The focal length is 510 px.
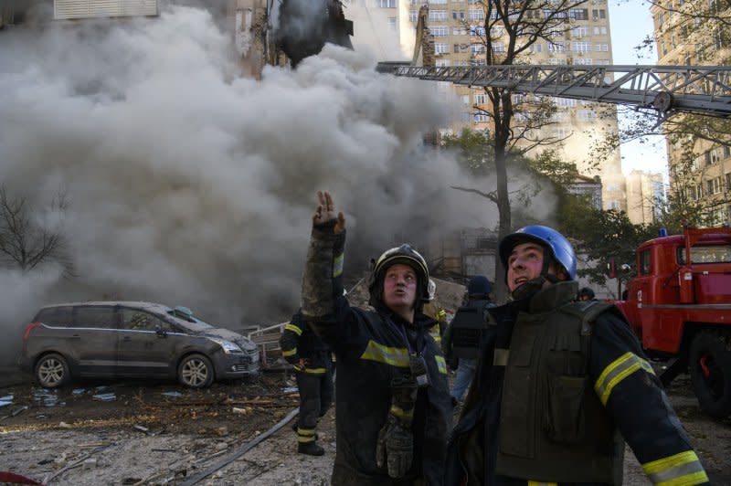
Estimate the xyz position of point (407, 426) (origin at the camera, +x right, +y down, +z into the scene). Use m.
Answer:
(0.17, 0.75, 2.06)

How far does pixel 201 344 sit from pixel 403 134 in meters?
11.9

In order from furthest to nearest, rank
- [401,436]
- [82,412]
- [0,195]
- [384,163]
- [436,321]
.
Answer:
[384,163] > [0,195] > [82,412] > [436,321] > [401,436]

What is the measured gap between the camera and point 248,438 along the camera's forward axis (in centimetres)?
569

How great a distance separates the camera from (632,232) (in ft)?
64.6

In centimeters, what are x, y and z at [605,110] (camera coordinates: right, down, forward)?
(725, -399, 1533)

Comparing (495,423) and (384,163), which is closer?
(495,423)

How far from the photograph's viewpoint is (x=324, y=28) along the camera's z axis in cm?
2048

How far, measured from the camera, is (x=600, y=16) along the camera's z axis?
69.7m

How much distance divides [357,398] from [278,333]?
404 inches

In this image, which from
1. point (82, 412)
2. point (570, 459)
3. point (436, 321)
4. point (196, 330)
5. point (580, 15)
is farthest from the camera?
point (580, 15)

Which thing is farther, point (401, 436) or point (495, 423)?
point (401, 436)

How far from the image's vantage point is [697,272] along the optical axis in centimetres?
654

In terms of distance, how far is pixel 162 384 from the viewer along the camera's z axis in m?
8.80

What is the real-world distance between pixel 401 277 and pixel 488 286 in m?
3.17

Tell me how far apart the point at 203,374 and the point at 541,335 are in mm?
7701

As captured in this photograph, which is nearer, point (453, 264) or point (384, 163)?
point (384, 163)

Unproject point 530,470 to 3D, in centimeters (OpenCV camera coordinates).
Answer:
(48, 67, 149)

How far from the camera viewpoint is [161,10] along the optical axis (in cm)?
1516

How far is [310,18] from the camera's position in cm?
1997

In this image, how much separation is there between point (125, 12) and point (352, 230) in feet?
33.1

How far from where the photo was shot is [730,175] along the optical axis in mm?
32125

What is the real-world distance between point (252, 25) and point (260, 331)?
32.1 ft
